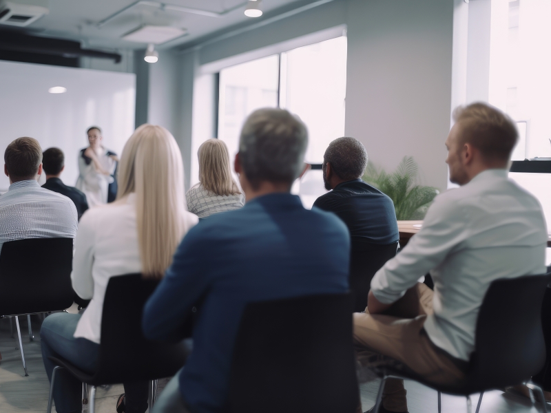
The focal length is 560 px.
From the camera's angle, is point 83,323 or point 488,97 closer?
point 83,323

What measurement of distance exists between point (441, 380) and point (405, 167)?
3815mm

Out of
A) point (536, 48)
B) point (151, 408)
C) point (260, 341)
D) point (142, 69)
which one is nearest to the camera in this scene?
point (260, 341)

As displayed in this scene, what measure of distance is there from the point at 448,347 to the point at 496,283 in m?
0.25

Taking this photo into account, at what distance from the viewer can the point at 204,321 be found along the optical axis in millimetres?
1189

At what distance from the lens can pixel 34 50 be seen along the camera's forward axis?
7.21 m

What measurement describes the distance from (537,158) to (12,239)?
4.09 m

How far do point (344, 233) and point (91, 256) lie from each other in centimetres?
81

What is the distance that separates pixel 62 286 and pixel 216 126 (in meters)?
6.26

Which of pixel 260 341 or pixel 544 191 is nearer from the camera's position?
pixel 260 341

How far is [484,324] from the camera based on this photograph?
1.59m

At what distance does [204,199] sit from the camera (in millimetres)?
2828

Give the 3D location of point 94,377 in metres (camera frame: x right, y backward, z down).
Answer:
(-0.53, -1.60, 0.51)

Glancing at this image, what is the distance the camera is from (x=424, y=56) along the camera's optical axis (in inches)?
207

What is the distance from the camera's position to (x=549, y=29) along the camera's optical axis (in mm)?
4751

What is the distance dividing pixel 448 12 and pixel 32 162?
13.0ft

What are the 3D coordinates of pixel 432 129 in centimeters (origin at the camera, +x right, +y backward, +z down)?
(141, -517, -70)

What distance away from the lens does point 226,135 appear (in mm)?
8522

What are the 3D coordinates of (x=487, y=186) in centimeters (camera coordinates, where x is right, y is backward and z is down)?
(60, -165, -6)

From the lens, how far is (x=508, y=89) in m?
5.08

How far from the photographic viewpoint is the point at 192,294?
117 cm

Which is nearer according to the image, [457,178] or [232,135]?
[457,178]

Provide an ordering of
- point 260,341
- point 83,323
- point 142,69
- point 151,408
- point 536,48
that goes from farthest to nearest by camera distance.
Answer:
point 142,69 → point 536,48 → point 151,408 → point 83,323 → point 260,341
